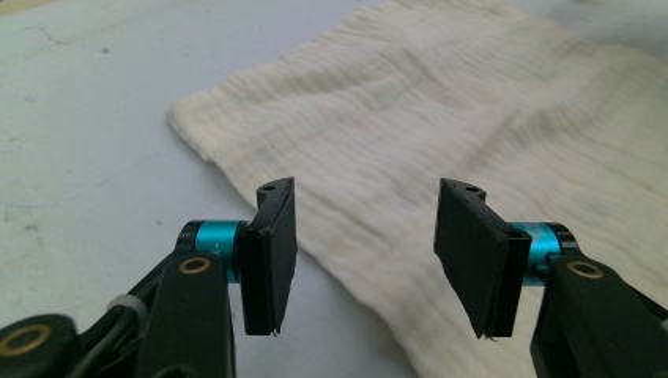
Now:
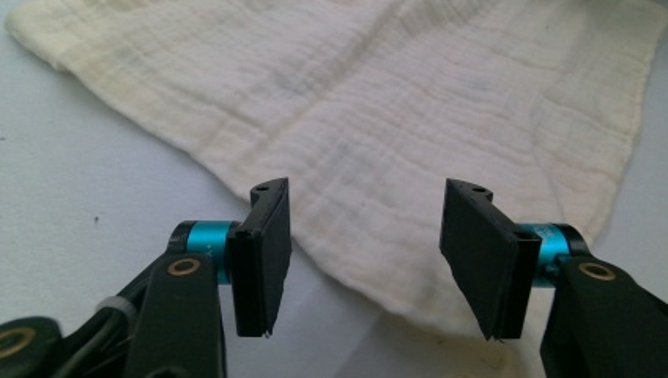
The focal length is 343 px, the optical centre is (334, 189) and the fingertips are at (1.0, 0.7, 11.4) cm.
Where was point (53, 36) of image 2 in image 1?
[202, 127]
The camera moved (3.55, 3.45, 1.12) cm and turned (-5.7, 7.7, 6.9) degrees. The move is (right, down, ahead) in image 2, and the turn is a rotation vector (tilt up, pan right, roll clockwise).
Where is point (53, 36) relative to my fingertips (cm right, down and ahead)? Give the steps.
In image 1: (202, 127)
Lens distortion: small
With the camera's turn undone = (202, 127) rotated by (5.7, -7.7, -6.9) degrees = (133, 107)
Shift in x = 133 − 53 = 80 px
Pixels from centre = 133 − 334 = -201 px
Depth = (focal length × move right − pixels from centre × move ahead) ÷ shift = (343 × 3.55 − (-201) × 1.12) ÷ 80 = (1217.65 − (-225.12)) ÷ 80 = 1442.77 ÷ 80 = 18.0 cm
Right of the camera ≈ -14.9 cm
Down from the camera ≈ -8.1 cm
Offset = (right, down, depth) − fingertips = (-14.9, -8.1, 18.0) − (1.0, 0.7, 11.4) = (-15.9, -8.8, 6.6) cm
Is that point where the fingertips would close? no
